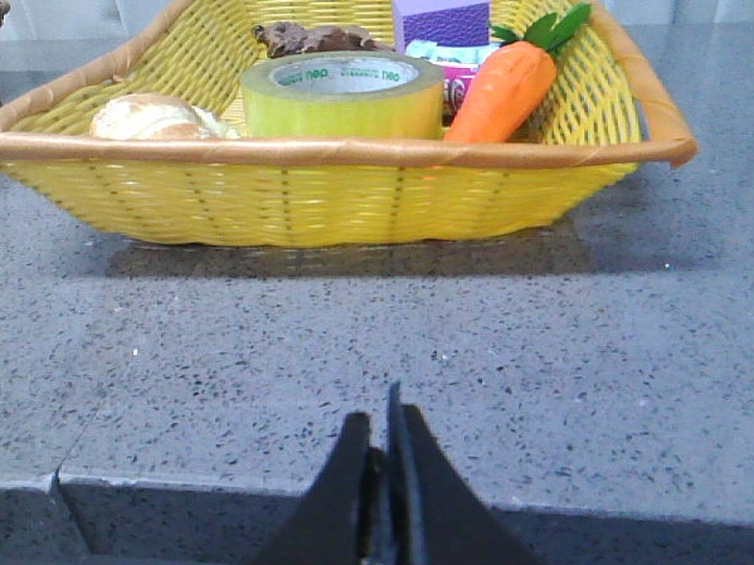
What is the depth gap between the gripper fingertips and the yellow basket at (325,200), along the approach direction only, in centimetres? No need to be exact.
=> 15
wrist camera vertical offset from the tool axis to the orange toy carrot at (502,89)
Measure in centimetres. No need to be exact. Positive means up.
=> +5
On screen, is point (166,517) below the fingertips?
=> yes
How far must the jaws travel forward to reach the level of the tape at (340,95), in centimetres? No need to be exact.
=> 22
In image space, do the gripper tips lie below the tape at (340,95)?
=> yes
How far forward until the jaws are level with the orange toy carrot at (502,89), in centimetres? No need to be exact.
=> 24
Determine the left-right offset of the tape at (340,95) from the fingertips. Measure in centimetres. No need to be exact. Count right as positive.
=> -2
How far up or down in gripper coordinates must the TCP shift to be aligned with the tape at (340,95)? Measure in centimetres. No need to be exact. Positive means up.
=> +5
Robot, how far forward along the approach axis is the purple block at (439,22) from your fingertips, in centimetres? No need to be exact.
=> 36
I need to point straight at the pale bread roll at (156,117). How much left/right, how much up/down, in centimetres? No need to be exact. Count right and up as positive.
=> (-10, +4)
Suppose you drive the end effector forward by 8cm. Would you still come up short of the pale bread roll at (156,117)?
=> yes
